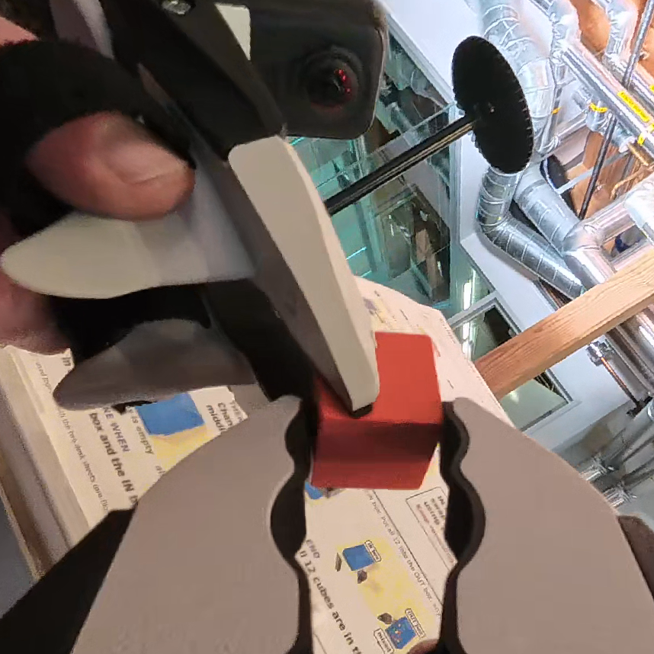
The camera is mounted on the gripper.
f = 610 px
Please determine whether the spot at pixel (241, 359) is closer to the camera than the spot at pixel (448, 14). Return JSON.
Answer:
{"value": true}
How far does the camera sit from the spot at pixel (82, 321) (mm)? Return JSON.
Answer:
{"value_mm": 163}
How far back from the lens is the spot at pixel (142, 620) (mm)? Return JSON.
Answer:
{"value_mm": 72}
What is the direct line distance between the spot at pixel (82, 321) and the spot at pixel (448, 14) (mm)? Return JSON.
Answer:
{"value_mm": 4050}
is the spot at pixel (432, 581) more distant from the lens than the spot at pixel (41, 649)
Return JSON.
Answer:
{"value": true}
